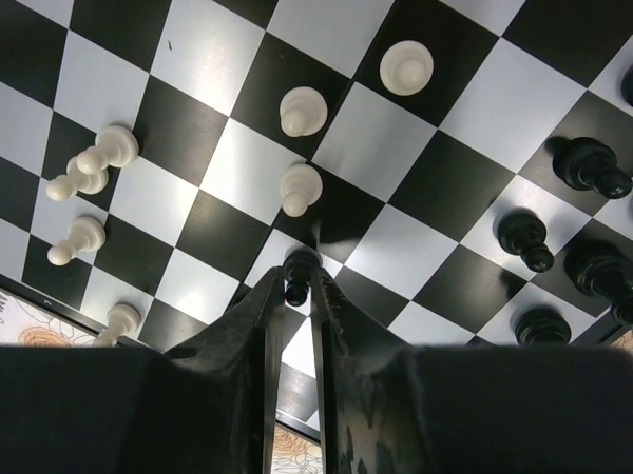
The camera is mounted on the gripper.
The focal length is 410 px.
[request] Which image half, left or right, should the arm drop a lid in so it shares a side with the black pawn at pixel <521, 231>?
[reply] Right.
[request] To measure how far the black pawn is from the gripper, holding the tape's zero end at the black pawn, which way would the tape run as seen from the camera, left or right?
[reply] Left.
[request] If this photo were rotated 360 degrees, which side would the black-and-white checkered chessboard at pixel <186, 57> be on, left or right?
[reply] Left.
